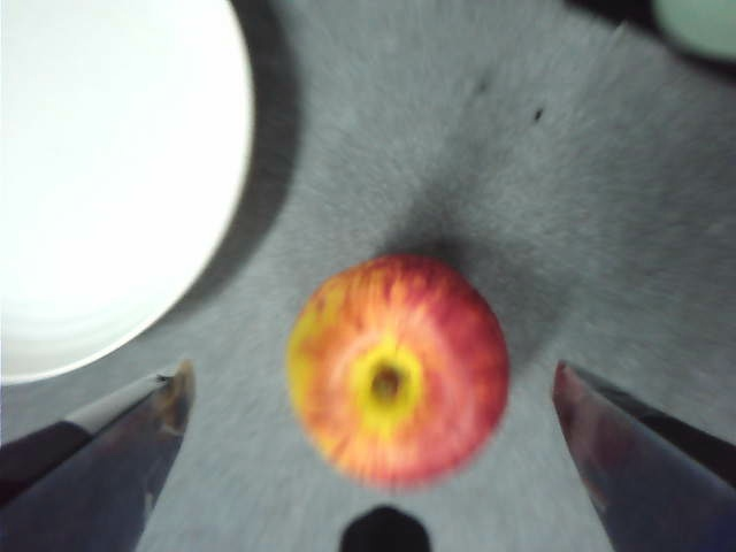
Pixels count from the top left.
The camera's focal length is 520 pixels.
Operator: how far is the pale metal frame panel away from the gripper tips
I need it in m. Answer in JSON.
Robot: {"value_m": null}
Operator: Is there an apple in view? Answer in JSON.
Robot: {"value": true}
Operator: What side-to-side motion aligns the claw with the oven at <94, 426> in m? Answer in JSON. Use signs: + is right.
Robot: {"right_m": null}
